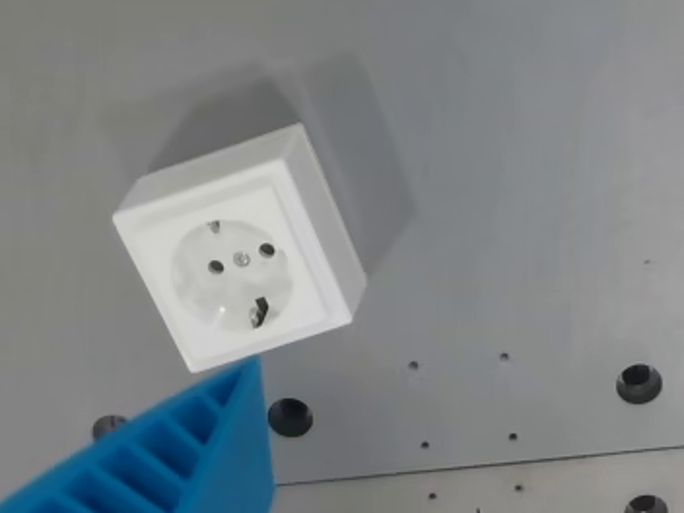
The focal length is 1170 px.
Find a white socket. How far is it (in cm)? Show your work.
Location: (232, 234)
Opposite edges: (146, 284), (341, 216)
Size in pixels = √((341 - 146)² + (284 - 216)²) = 207 px
True size ≈ 7.1 cm
Distance from the camera = focal length × true size / size in pixels = 1170 × 7.1 / 207 = 40.1 cm
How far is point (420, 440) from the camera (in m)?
0.475
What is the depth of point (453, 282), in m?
0.445
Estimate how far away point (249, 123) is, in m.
0.417
